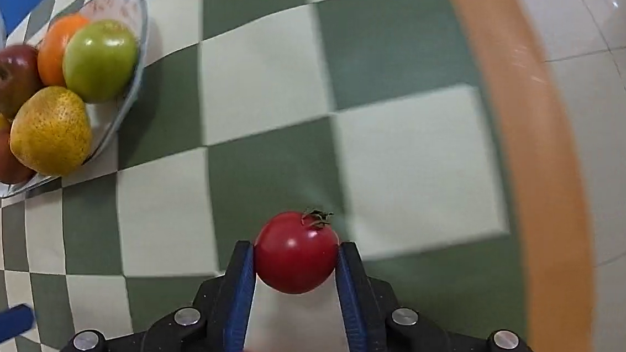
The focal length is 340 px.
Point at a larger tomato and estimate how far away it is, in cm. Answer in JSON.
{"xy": [295, 248], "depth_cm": 11.3}
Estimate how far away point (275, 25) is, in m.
0.196
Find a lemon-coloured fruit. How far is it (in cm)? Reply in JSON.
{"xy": [49, 129], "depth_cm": 15.9}
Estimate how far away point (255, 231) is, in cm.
17.8
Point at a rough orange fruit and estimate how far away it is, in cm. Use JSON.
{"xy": [58, 34], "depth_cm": 20.0}
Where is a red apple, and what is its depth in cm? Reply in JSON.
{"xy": [12, 79], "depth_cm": 19.4}
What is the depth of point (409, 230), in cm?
15.2
